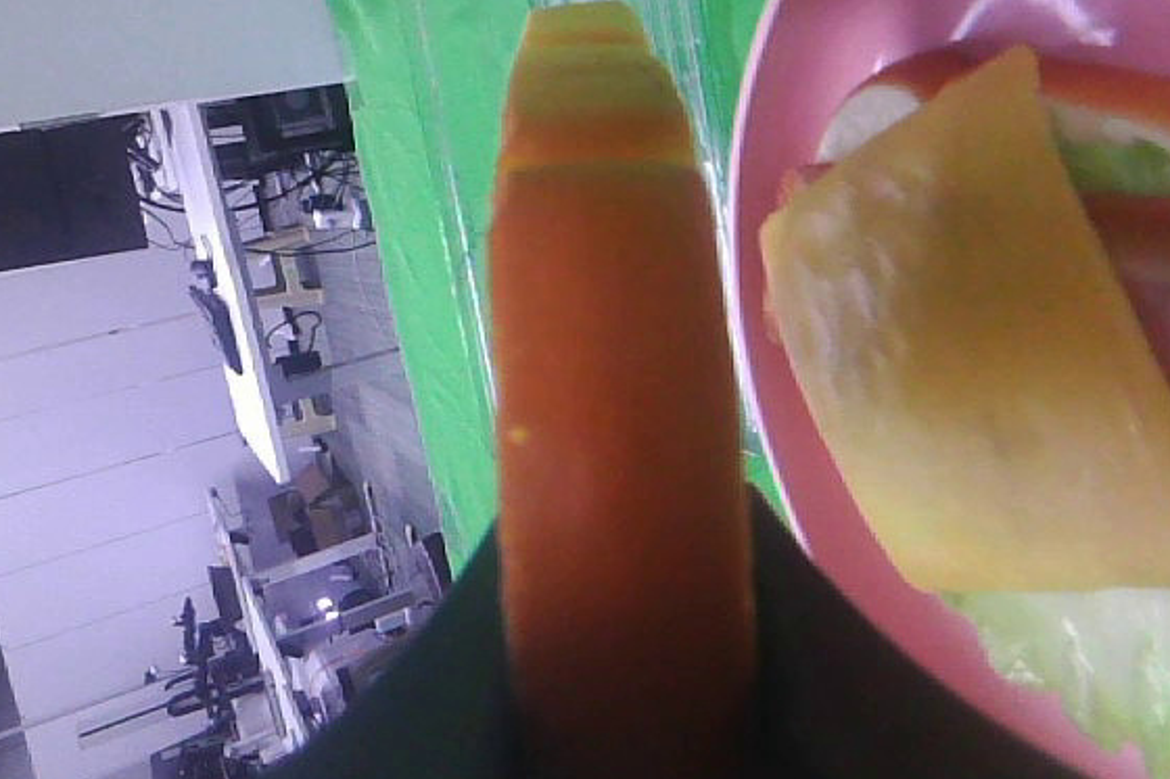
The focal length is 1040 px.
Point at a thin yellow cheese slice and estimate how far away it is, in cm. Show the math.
Position in the image: (993, 404)
Edges: (879, 136), (1074, 587)
Size in the image = √((1074 − 879)² + (587 − 136)²) = 491 px
Actual size ≈ 8.6 cm
Distance = focal length × actual size ÷ size in the image = 1040 × 8.6 ÷ 491 = 18.2 cm
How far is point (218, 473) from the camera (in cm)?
349.1
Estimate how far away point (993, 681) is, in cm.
22.6
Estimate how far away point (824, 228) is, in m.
0.205
